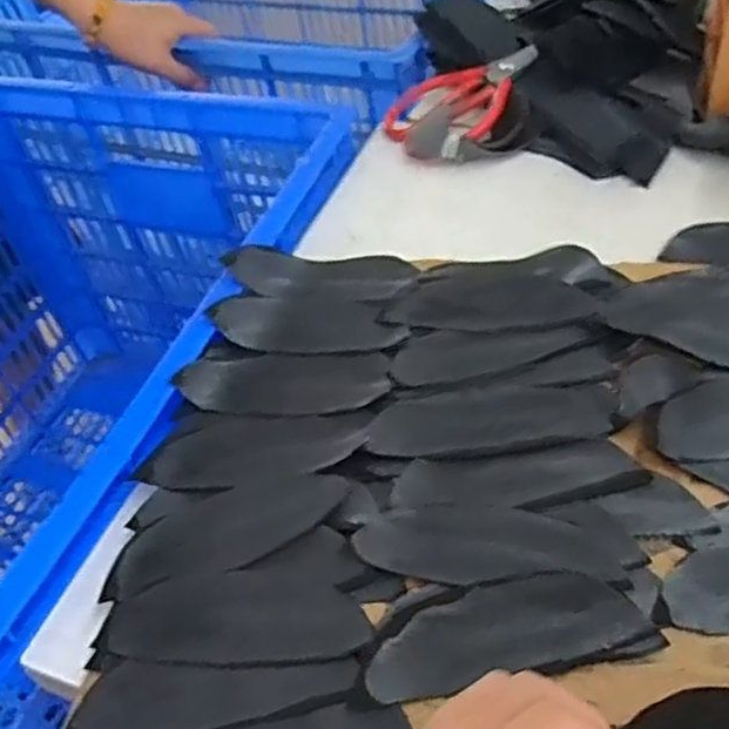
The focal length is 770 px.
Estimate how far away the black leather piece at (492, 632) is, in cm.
36.9
